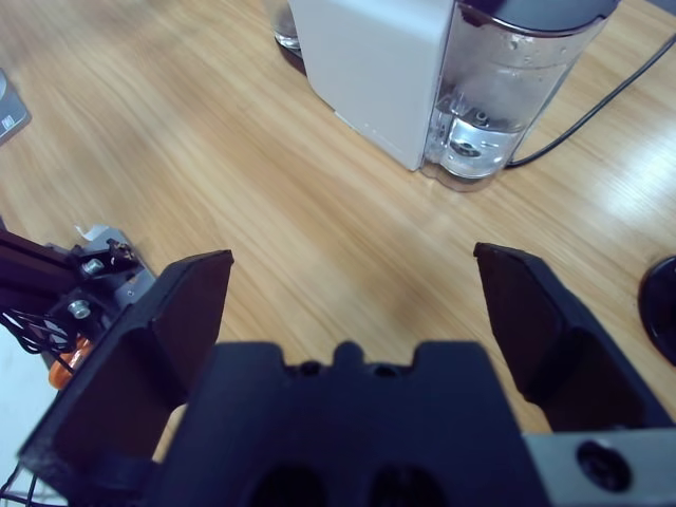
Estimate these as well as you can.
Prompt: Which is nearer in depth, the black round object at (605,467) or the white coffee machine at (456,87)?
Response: The black round object.

